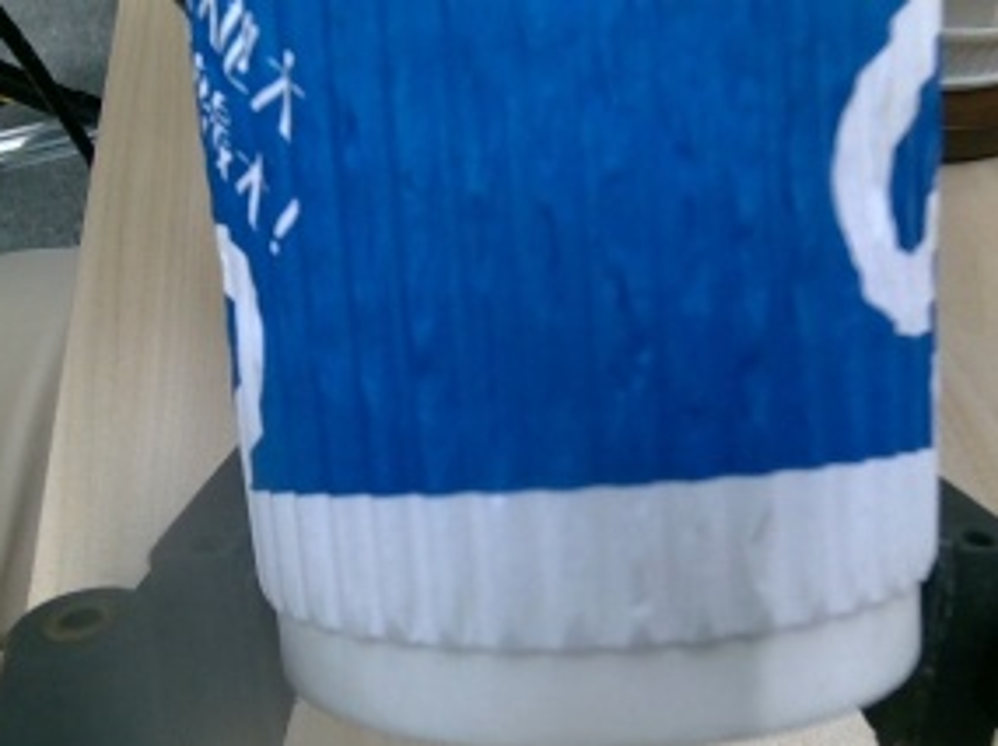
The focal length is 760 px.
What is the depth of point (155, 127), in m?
0.260
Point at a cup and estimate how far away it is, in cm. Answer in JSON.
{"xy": [576, 222], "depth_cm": 5.6}
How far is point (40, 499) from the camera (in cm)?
31.1
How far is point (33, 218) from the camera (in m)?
1.242
